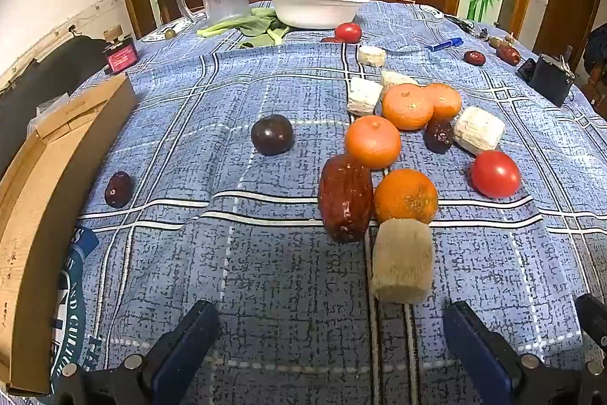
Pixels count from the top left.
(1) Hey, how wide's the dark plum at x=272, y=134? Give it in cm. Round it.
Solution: around 3 cm
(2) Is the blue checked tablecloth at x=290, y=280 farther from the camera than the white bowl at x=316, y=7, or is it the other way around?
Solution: the white bowl
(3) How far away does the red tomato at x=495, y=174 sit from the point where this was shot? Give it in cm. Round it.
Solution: around 13 cm
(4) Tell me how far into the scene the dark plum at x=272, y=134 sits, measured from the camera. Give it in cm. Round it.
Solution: around 16 cm
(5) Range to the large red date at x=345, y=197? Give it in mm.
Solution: around 120 mm
